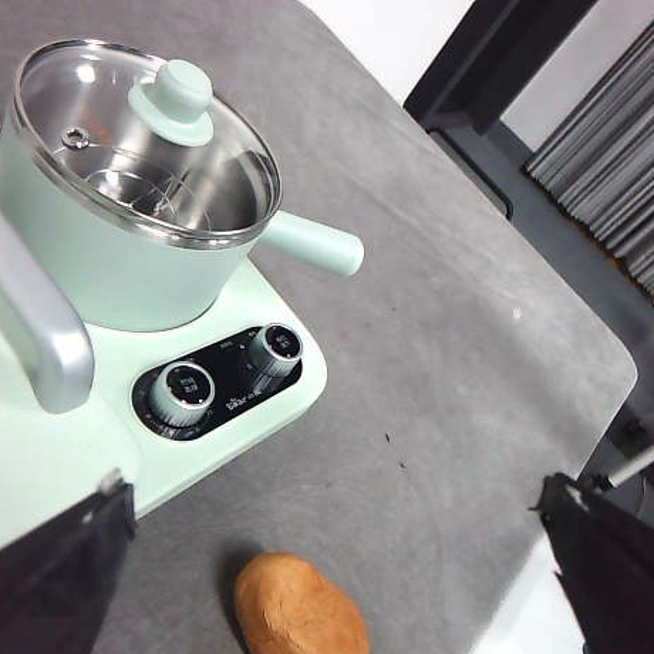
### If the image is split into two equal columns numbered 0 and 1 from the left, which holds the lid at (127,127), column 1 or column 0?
column 0

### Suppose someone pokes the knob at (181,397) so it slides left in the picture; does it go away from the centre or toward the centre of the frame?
away from the centre

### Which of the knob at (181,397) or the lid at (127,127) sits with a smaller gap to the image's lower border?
the knob

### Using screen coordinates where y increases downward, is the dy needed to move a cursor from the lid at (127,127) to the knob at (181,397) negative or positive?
positive

